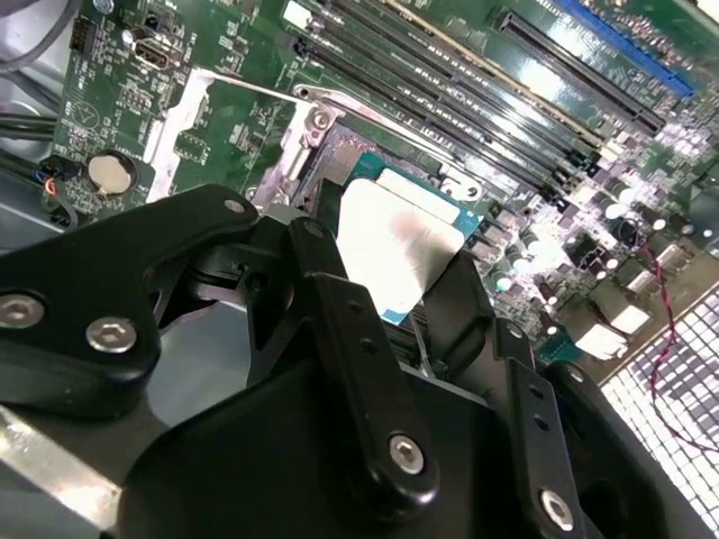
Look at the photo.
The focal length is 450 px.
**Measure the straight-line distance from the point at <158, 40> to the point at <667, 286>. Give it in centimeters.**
27.1

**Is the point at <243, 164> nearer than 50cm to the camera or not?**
yes

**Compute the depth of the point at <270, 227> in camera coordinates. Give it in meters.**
0.113

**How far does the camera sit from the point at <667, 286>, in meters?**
0.231

